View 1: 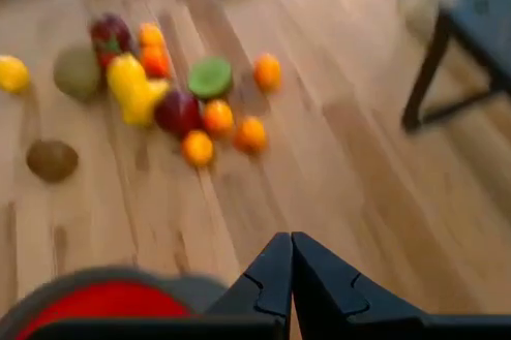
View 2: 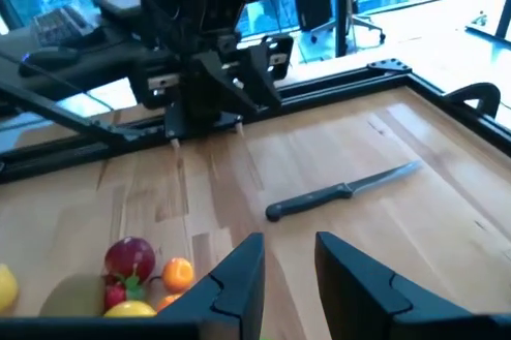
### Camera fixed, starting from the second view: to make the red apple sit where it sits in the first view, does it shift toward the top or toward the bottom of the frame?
toward the top

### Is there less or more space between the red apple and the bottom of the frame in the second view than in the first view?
less

